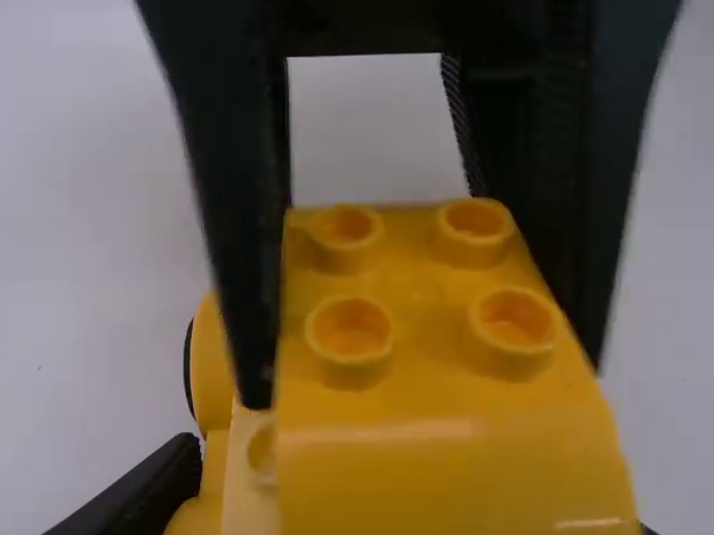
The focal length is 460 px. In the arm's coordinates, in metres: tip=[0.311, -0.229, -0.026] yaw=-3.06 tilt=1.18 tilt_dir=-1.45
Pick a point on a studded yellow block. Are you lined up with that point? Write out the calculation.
Studded yellow block: at (430, 310)
Where the gripper would land if it went straight down: (347, 456)
Offset right in the picture: about 0.015 m
Offset up in the picture: about -0.003 m
Picture right, in the arm's axes = (cos(yaw), sin(yaw)) = (cos(-3.06), sin(-3.06)) = (-0.997, -0.082)
Picture up, in the arm's axes = (-sin(yaw), cos(yaw)) = (0.082, -0.997)
Move = offset right * picture right + offset up * picture up = 0.015 * (-0.997, -0.082) + (-0.003) * (0.082, -0.997) = (-0.015, 0.002) m
Target = tip + move = (0.311, -0.229) + (-0.015, 0.002) = (0.296, -0.227) m
Distance to move = sqrt((-0.015)^2 + 0.002^2) = 0.015 m
Lined up (within 0.02 m)? 0.015 < 0.02, so yes
